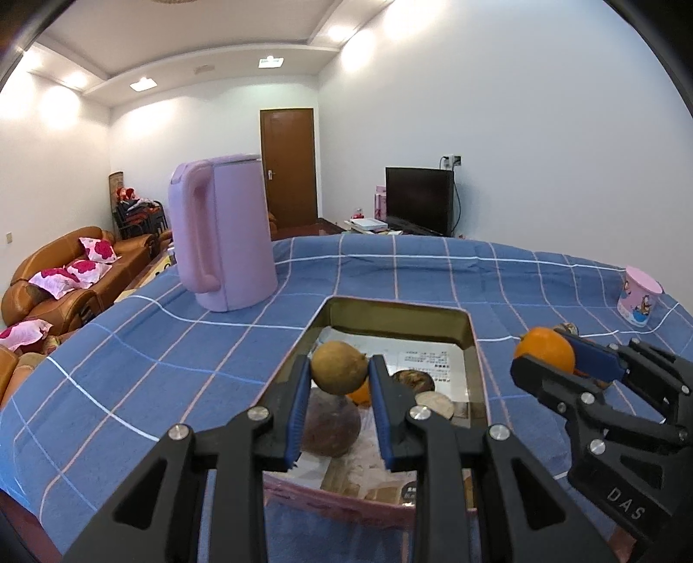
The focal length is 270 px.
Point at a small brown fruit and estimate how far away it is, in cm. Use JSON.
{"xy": [338, 366], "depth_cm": 11.0}
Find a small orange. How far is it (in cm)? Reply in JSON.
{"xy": [542, 343], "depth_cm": 10.5}
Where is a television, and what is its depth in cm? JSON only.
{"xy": [419, 194], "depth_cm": 170.6}
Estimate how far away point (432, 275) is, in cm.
39.7
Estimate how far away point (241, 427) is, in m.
0.070
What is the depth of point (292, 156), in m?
3.818
